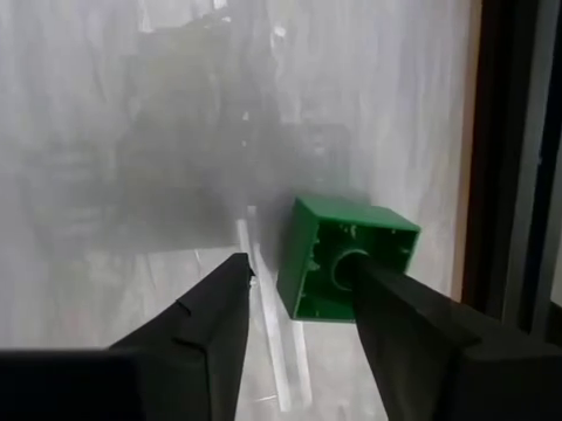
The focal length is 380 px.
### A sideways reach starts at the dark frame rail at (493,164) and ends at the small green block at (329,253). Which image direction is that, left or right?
left

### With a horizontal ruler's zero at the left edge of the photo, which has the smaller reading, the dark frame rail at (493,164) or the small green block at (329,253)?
the small green block

